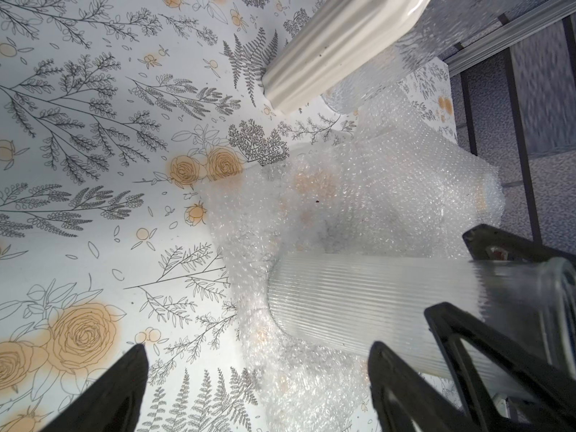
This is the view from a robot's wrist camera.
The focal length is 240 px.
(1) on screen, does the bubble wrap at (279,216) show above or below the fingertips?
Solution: above
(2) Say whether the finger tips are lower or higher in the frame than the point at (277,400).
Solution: higher
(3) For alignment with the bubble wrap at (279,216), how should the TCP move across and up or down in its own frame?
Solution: 2.8 centimeters to the right, 3.8 centimeters down
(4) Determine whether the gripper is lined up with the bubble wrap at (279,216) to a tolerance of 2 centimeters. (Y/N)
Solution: N
